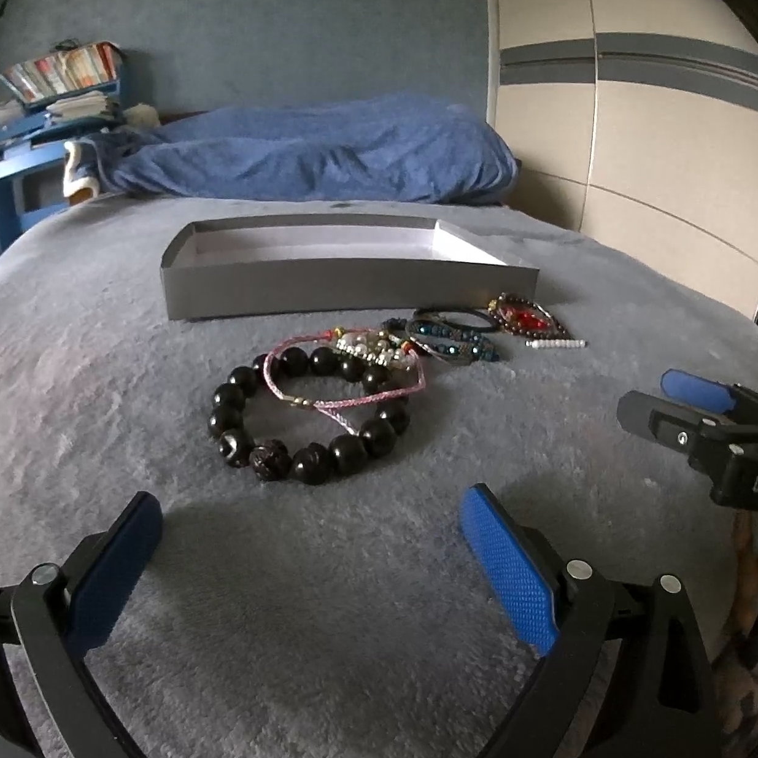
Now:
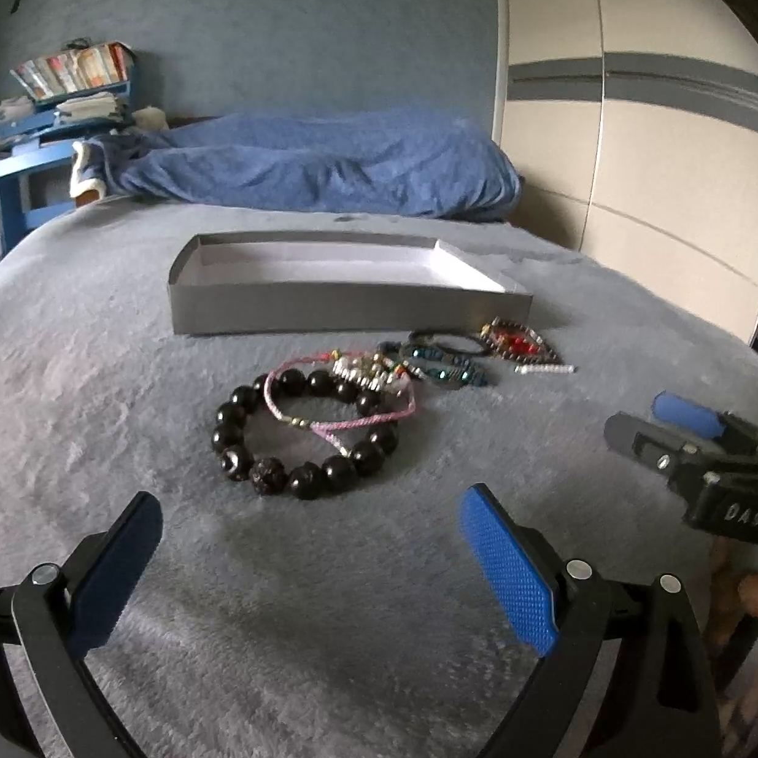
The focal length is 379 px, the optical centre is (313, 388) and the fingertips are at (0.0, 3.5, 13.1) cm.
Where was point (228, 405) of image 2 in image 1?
[226, 387]
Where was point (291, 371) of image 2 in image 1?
[292, 349]
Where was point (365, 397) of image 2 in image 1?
[372, 374]
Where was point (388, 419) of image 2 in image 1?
[398, 395]
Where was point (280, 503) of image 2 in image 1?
[284, 490]
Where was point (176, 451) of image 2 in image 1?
[170, 439]
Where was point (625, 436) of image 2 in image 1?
[640, 414]
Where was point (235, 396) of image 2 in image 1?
[233, 377]
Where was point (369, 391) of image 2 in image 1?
[377, 366]
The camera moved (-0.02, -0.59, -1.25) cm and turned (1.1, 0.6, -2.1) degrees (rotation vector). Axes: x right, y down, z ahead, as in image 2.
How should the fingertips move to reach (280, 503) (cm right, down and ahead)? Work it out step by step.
Same point in image 1: (284, 490)
Lens distortion: small
With the camera's turn undone = (284, 490) rotated by (-1.1, -0.6, 2.1) degrees = (276, 497)
Shift in y = 497 − 503 = -6 px, too small to triangulate
Estimated depth ≈ 13.7 cm
Right of the camera = (x − centre x) × depth ÷ focal length = (280 − 313) × 13.7 ÷ 379 = -1.2 cm
Down from the camera = (y − centre y) × depth ÷ focal length = (503 − 388) × 13.7 ÷ 379 = 4.2 cm
Offset = (right, down, depth) − fingertips = (-1.2, 4.2, 13.7) − (0.0, 3.5, 13.1) = (-1.2, 0.7, 0.6) cm
Between the fingers? yes
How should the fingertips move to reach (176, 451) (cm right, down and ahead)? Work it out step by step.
Same point in image 1: (170, 439)
Lens distortion: small
With the camera's turn undone = (170, 439) rotated by (-1.1, -0.6, 2.1) degrees = (163, 441)
Shift in x = 163 − 176 = -13 px
Pixels from centre = 163 − 313 = -150 px
Depth = (focal length × move right − pixels from centre × move ahead) ÷ shift = (379 × (-0.02) − (-150) × (-1.25)) ÷ (-13) = (-7.58 − 187.5) ÷ (-13) = -195.08 ÷ (-13) = 15.0 cm
Right of the camera ≈ -5.8 cm
Down from the camera ≈ 2.7 cm
Offset = (right, down, depth) − fingertips = (-5.8, 2.7, 15.0) − (0.0, 3.5, 13.1) = (-5.8, -0.8, 1.9) cm
Between the fingers? no
